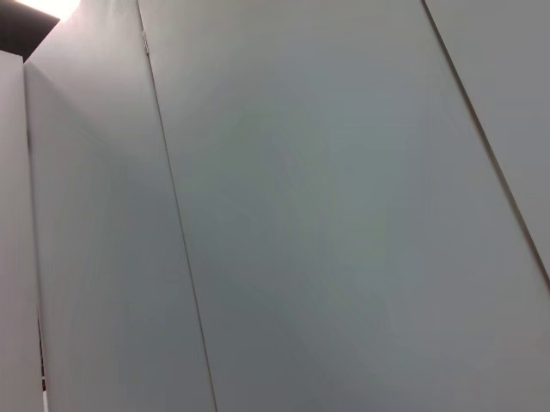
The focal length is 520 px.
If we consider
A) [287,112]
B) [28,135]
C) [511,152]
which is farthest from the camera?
[28,135]

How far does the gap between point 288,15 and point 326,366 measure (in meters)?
0.40

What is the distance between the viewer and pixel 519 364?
0.42 meters

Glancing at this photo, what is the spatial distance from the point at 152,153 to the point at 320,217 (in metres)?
0.32

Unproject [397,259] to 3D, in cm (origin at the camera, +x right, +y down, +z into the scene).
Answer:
(11.1, 4.9, 49.3)

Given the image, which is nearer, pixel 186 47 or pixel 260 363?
pixel 260 363

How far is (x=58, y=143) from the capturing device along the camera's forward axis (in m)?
0.93

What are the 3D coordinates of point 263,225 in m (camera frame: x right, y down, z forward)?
(-0.020, 0.021, 0.603)

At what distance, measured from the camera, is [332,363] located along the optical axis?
0.53 meters

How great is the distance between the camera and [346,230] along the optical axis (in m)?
0.53

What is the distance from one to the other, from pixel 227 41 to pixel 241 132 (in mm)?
128

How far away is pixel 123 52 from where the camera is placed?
2.719ft

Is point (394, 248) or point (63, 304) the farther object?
point (63, 304)

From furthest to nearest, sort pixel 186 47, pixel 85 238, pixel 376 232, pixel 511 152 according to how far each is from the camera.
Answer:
pixel 85 238
pixel 186 47
pixel 376 232
pixel 511 152

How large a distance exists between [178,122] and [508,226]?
458 millimetres

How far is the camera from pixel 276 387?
0.56 meters

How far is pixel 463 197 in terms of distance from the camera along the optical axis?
461 millimetres

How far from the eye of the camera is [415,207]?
1.600ft

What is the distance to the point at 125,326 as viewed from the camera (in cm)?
74.8

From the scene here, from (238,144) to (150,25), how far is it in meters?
0.28

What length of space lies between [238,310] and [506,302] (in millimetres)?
301

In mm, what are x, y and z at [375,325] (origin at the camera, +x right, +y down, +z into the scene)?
(91, 113, 499)

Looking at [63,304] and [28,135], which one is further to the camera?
[28,135]
